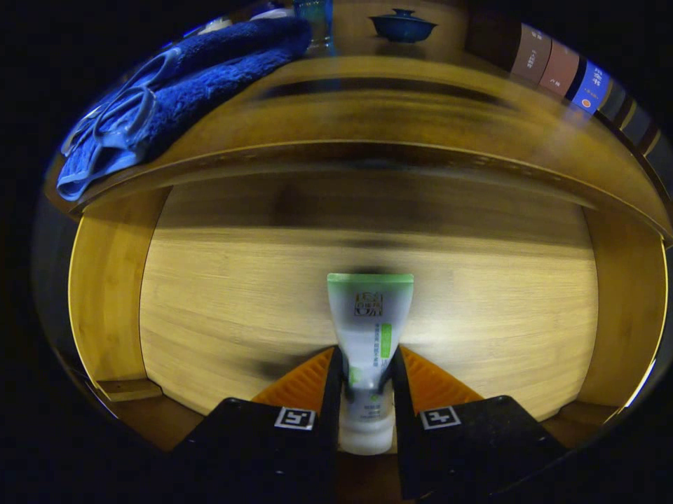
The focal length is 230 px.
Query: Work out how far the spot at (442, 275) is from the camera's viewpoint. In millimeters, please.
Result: It's about 154 millimeters away.
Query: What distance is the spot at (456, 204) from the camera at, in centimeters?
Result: Maybe 16.7 centimeters.
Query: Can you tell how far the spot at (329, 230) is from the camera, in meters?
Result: Close to 0.175 meters.
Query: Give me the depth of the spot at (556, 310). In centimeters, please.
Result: About 12.7 centimeters from the camera.
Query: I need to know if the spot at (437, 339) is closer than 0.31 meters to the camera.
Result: Yes
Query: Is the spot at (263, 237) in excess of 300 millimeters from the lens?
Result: No
